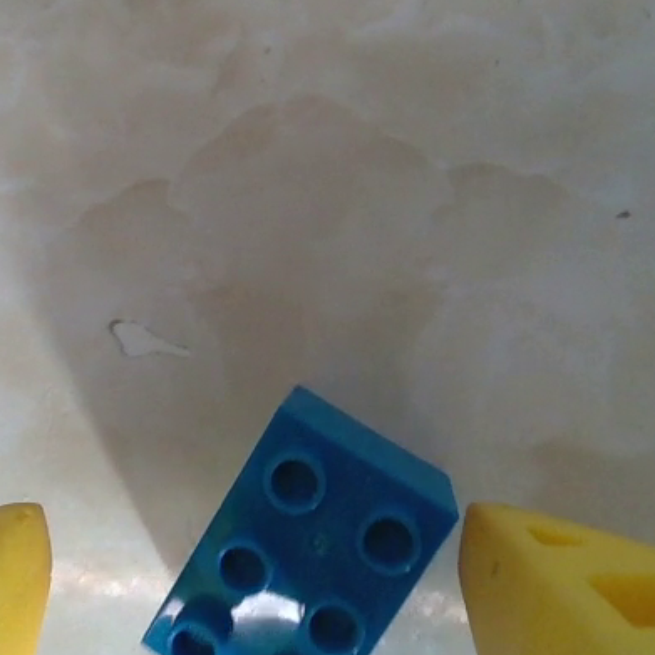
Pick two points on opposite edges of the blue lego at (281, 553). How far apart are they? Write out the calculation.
Physical span ≈ 3.1 cm
Edges: (215, 514), (393, 620)
Apparent span = sqrt((393 - 215)^2 + (620 - 514)^2) = 207 px
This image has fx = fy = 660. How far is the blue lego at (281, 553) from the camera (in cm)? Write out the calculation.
Distance = focal length * physical span / apparent span = 660 * 3.1 / 207 = 9.9 cm
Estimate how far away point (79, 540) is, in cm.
13.2
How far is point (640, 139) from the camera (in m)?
0.11
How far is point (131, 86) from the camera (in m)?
0.13
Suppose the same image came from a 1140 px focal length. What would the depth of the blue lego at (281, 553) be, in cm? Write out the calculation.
Distance = focal length * physical span / apparent span = 1140 * 3.1 / 207 = 17.1 cm
